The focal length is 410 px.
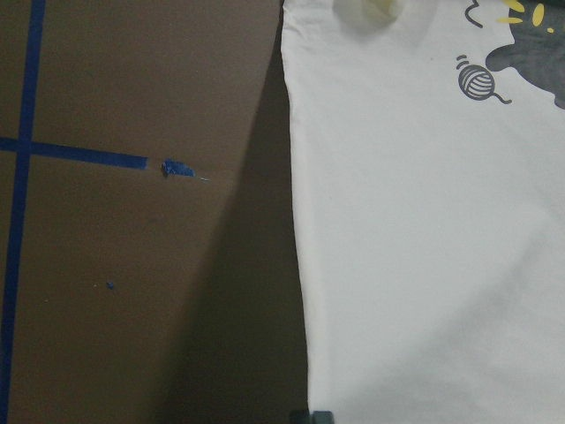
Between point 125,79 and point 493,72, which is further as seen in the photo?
point 493,72

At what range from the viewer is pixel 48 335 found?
1.067 feet

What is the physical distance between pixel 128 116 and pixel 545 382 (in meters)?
0.40

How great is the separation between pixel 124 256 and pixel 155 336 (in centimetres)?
7.0

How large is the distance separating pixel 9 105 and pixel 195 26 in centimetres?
15.2

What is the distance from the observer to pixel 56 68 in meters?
0.31

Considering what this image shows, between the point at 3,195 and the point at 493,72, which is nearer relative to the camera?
the point at 3,195

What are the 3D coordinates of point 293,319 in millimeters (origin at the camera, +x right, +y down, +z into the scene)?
(9, 87, 343)

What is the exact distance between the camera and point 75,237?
0.32 meters

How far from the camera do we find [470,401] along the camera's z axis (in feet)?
1.08

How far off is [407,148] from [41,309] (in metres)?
0.32

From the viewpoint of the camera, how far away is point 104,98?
1.029ft

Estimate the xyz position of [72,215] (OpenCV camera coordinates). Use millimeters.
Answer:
(-163, 1, 319)

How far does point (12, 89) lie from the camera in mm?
306

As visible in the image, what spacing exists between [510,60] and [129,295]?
36.3 cm

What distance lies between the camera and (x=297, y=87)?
0.32 m

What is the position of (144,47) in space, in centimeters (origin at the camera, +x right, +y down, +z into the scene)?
(-10.6, -12.7, 31.3)

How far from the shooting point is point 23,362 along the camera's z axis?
326mm

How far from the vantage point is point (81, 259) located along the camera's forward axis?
0.32 m

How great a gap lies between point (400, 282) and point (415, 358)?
0.06m
